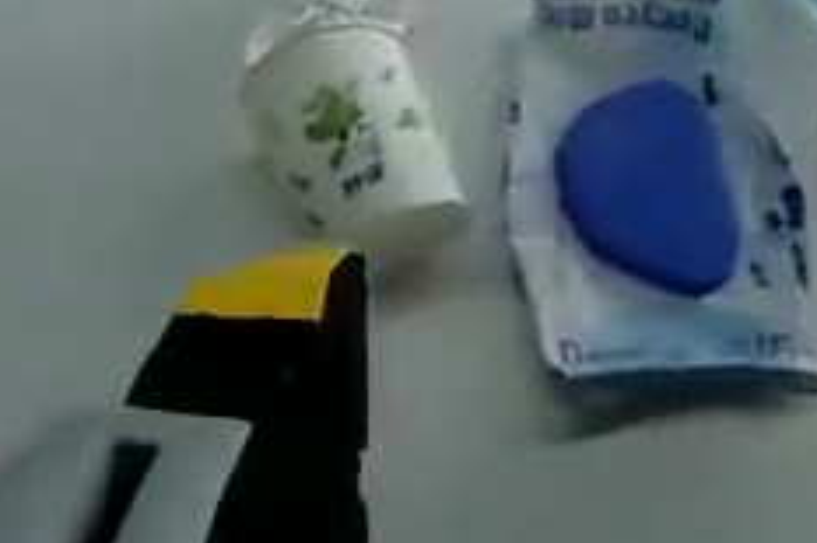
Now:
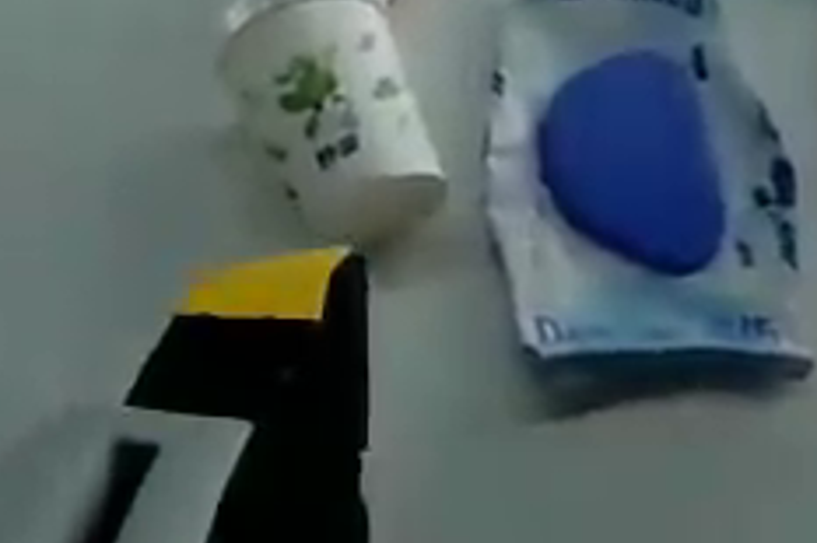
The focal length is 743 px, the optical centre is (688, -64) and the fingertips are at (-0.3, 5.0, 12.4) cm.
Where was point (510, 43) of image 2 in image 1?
[525, 73]
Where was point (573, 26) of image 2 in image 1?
[586, 56]
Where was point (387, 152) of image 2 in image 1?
[411, 181]
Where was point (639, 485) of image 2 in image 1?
[661, 500]
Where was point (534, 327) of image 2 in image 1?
[557, 349]
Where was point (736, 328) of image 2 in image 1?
[753, 346]
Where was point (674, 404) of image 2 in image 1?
[693, 422]
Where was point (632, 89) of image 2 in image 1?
[646, 116]
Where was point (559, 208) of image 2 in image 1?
[578, 233]
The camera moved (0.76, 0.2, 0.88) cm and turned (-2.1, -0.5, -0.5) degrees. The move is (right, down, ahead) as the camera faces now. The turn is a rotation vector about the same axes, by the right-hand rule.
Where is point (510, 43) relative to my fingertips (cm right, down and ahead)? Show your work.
Same point in image 1: (525, 73)
Lens distortion: small
Without the rotation = (525, 73) rotated by (2.1, 0.5, 0.5) degrees = (532, 43)
Shift in x = 532 - 510 = 22 px
Pixels from centre = 532 - 688 = -156 px
Depth = (focal length · move right - pixels from centre · move ahead) / shift = (743 · 0.76 - (-156) · 0.88) / 22 = (564.68 - (-137.28)) / 22 = 701.96 / 22 = 31.9 cm
Right of the camera ≈ -7.9 cm
Down from the camera ≈ 4.7 cm
From the fingertips = (right, down, depth) - fingertips = (-7.9, 4.7, 31.9) - (-0.3, 5.0, 12.4) = (-7.6, -0.3, 19.5) cm
Between the fingers? no
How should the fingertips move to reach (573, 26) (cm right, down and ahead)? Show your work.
Same point in image 1: (586, 56)
Lens distortion: small
Without the rotation = (586, 56) rotated by (2.1, 0.5, 0.5) degrees = (592, 27)
Shift in x = 592 - 573 = 19 px
Pixels from centre = 592 - 688 = -96 px
Depth = (focal length · move right - pixels from centre · move ahead) / shift = (743 · 0.76 - (-96) · 0.88) / 19 = (564.68 - (-84.48)) / 19 = 649.16 / 19 = 34.2 cm
Right of the camera = (x - centre x) · depth / focal length = (573 - 688) · 34.2 / 743 = -5.3 cm
Down from the camera = (y - centre y) · depth / focal length = (26 - (-64)) · 34.2 / 743 = 4.1 cm
From the fingertips = (right, down, depth) - fingertips = (-5.3, 4.1, 34.2) - (-0.3, 5.0, 12.4) = (-5.0, -0.9, 21.8) cm
Between the fingers? no
